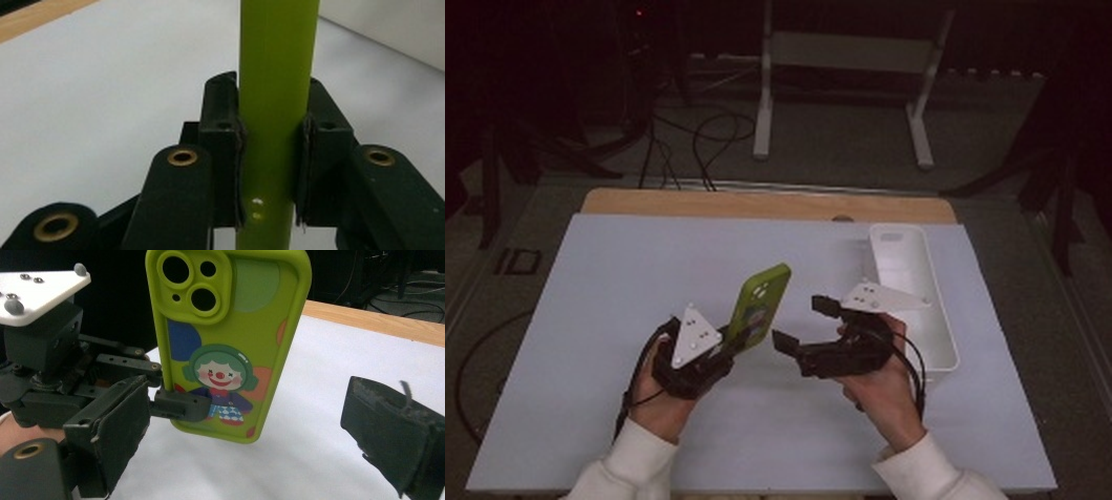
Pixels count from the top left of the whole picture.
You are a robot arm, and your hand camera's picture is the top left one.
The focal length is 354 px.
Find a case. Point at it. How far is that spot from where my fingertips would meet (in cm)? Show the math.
Where the fingertips would meet: pixel (257, 115), depth ≈ 11.4 cm
Case: pixel (281, 59), depth ≈ 7.8 cm
Ahead = object depth - fingertip depth = 7.8 - 11.4 = -3.6 cm
Right of the fingertips ≈ 0.2 cm
Down from the fingertips ≈ -1.5 cm
Straight-line distance = √(ahead² + right² + down²) = √((-3.6)² + 0.2² + (-1.5)²) = 3.9 cm
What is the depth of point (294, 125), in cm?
8.4
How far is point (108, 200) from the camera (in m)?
0.224
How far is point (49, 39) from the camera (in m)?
0.358
